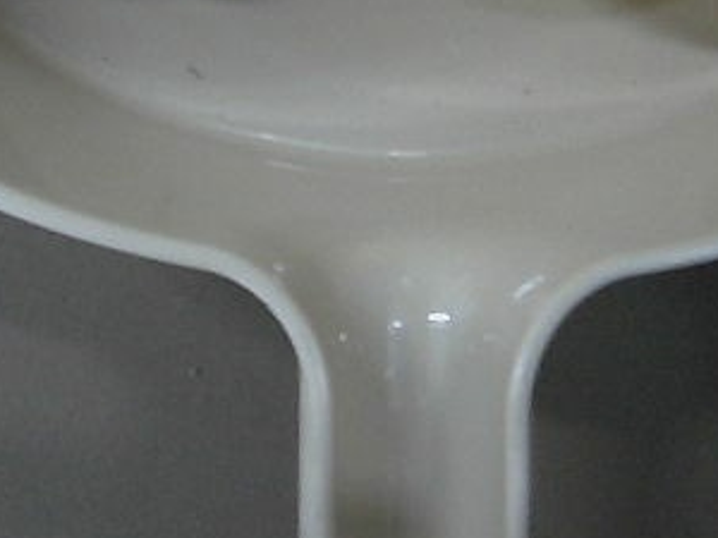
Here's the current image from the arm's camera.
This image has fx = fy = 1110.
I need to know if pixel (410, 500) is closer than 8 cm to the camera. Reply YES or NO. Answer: NO
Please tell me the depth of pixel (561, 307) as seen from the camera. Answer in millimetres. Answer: Roughly 150 mm
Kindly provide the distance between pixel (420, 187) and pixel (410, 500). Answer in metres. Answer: Roughly 0.056 m
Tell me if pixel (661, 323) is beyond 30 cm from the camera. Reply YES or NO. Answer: NO
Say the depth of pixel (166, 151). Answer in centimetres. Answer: Roughly 18.3 cm
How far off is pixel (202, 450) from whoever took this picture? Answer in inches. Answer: Roughly 8.5 in
